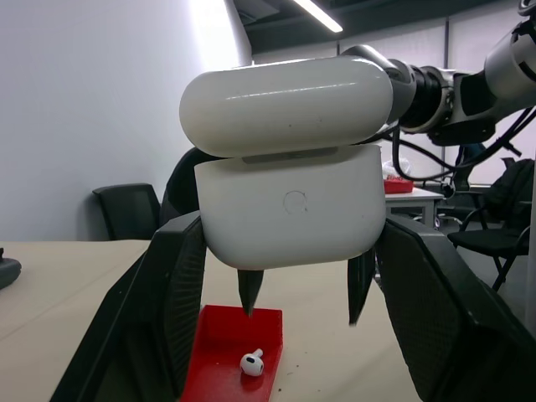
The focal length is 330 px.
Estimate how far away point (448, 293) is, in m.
0.06
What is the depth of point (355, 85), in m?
0.07
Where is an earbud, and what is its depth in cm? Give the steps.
Position in the image: (252, 366)
Opposite edges: (240, 363), (263, 363)
Apparent size = 263 - 240 = 23 px
Actual size: about 1.9 cm
Distance = focal length * actual size / apparent size = 330 * 1.9 / 23 = 27.3 cm
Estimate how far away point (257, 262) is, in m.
0.09
